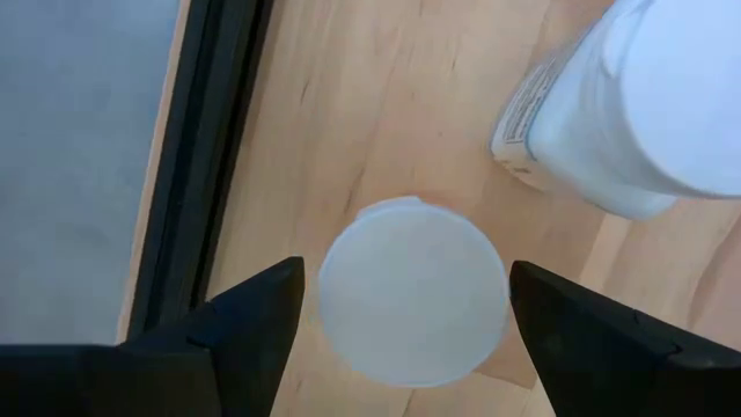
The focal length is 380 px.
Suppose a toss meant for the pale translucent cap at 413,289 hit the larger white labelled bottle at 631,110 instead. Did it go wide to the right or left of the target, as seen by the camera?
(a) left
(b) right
(b) right
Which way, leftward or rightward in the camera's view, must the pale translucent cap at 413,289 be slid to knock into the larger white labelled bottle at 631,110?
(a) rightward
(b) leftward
(a) rightward
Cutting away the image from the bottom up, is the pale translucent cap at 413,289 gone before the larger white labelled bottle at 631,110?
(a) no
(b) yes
(b) yes
